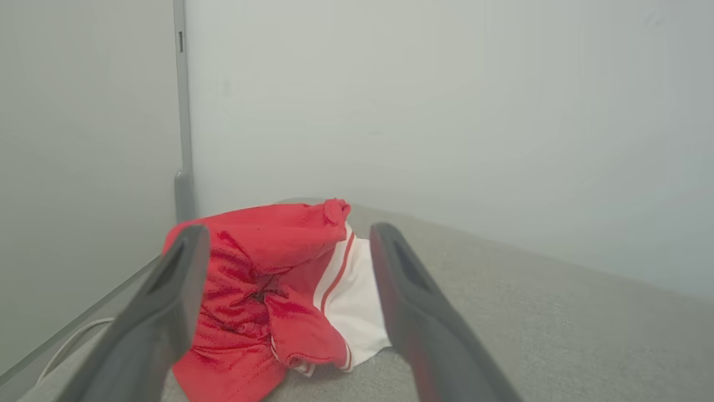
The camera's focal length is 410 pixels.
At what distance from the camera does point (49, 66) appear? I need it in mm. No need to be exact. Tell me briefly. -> It's 513 mm away.
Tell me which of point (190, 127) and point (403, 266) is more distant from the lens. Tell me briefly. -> Point (190, 127) is farther.
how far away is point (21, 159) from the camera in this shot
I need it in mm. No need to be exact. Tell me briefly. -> Close to 504 mm.
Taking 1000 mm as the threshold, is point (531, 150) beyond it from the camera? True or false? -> False.
